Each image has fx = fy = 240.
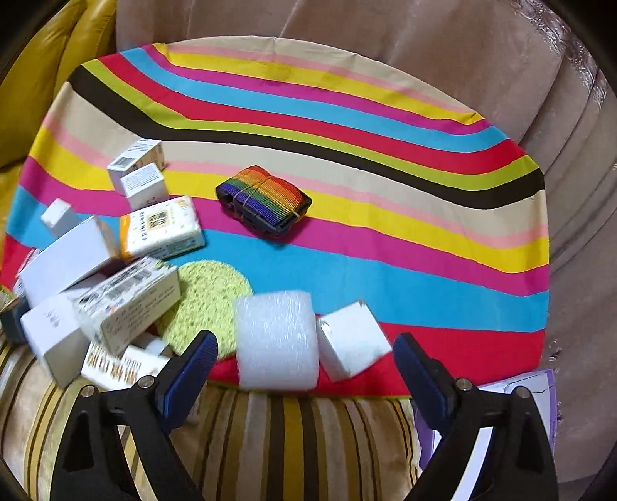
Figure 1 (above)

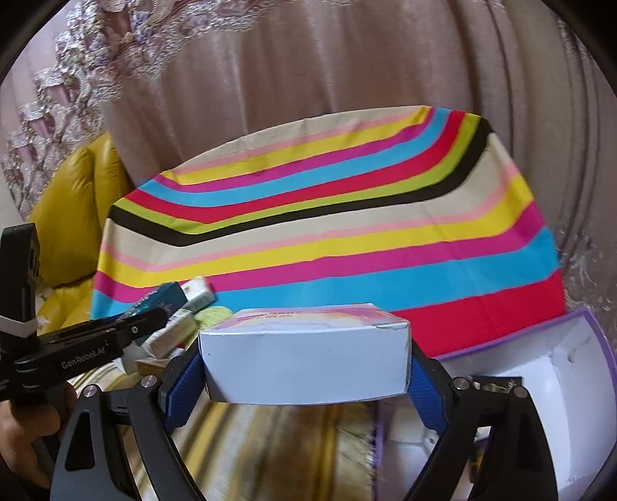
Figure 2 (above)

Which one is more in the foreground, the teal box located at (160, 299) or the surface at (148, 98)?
The teal box located at (160, 299)
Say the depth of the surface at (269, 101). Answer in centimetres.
Approximately 53.1 cm
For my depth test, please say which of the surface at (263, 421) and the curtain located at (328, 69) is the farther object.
The curtain located at (328, 69)
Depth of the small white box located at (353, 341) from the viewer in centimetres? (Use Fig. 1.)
Approximately 14.5 cm
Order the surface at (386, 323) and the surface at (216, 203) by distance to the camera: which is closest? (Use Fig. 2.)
The surface at (386, 323)
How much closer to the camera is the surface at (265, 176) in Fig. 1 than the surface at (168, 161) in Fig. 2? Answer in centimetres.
41.6 cm
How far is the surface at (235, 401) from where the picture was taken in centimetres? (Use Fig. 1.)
Approximately 12.5 cm
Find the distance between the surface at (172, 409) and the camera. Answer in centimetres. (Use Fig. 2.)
Approximately 6.0 cm
